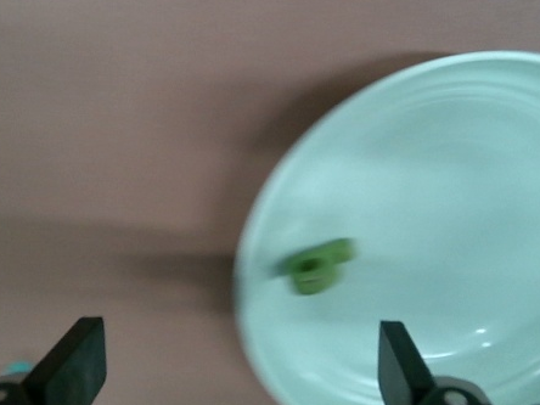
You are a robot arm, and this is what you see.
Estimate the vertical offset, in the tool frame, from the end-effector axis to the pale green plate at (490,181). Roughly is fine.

Move 0.04 meters up.

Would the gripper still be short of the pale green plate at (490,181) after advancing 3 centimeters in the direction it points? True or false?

true

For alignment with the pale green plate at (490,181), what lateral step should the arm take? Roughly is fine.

My estimate is 0.11 meters to the right.

